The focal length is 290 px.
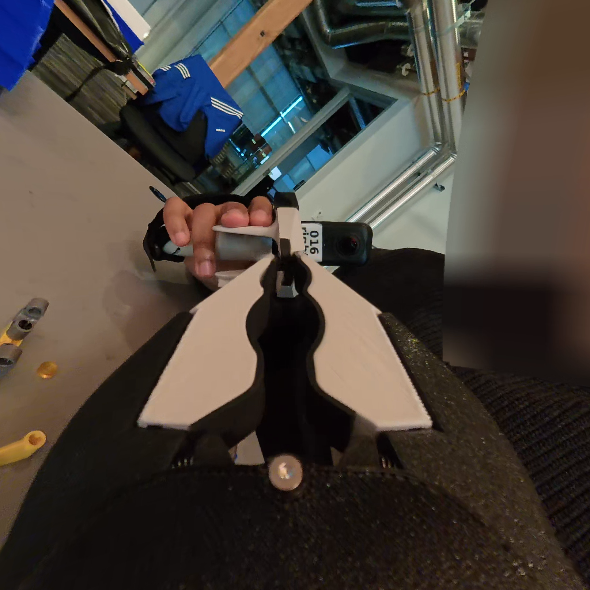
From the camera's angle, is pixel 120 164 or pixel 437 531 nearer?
pixel 437 531

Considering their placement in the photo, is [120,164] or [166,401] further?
[120,164]

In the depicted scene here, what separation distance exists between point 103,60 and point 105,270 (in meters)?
1.402

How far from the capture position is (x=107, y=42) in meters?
1.072

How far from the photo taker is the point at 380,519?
0.048 metres

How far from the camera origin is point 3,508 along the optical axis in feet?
0.351

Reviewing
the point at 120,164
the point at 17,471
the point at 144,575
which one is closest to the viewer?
the point at 144,575

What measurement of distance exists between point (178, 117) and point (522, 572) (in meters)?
2.392

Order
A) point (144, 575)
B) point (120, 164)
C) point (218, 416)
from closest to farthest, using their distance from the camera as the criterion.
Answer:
point (144, 575)
point (218, 416)
point (120, 164)

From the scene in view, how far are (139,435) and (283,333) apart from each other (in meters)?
0.314

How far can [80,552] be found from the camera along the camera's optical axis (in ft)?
0.143

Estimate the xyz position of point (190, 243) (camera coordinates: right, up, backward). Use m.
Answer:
(-0.091, 0.046, -0.254)

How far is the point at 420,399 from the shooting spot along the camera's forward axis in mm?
70

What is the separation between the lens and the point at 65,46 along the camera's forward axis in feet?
10.001

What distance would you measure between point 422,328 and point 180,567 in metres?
0.289

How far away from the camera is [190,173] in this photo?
203.8cm

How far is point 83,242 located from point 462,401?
11.01 inches

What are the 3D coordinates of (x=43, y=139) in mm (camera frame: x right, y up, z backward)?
(-256, 160, -292)

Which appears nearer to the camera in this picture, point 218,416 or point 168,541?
point 168,541

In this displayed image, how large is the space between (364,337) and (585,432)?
20.7cm

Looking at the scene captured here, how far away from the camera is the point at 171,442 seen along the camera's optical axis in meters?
0.061

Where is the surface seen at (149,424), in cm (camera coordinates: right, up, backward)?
(-3.1, -2.8, -6.4)

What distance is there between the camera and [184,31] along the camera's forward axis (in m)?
4.775
